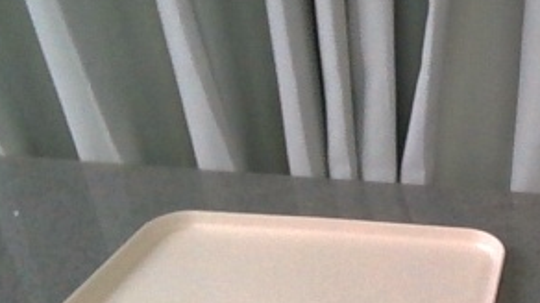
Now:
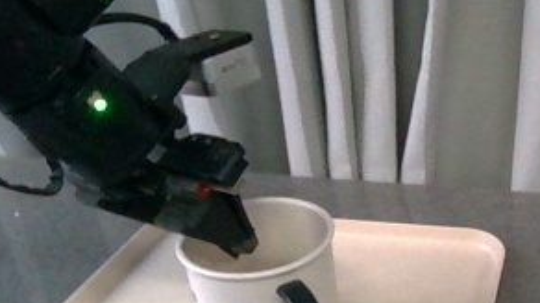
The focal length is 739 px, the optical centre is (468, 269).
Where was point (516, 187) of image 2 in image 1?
[516, 188]
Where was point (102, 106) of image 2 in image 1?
moved
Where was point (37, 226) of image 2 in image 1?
[37, 225]
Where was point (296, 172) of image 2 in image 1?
[296, 173]
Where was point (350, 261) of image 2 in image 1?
[348, 261]
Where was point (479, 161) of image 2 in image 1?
[479, 162]
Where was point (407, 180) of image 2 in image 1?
[407, 180]
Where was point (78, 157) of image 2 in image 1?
moved
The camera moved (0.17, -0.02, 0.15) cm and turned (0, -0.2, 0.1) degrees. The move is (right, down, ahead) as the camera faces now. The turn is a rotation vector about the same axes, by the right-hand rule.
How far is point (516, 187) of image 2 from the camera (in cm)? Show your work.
Match in image 1: (516, 188)
Lens distortion: small
Without the rotation = (516, 188) rotated by (0, 0.2, -0.1) degrees = (518, 188)
Shift in x = 518 − 516 = 2 px, too small to triangulate
Depth ≈ 69.2 cm
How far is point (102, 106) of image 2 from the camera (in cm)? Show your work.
Match in image 1: it moved, so can't triangulate
Depth ≈ 36.3 cm
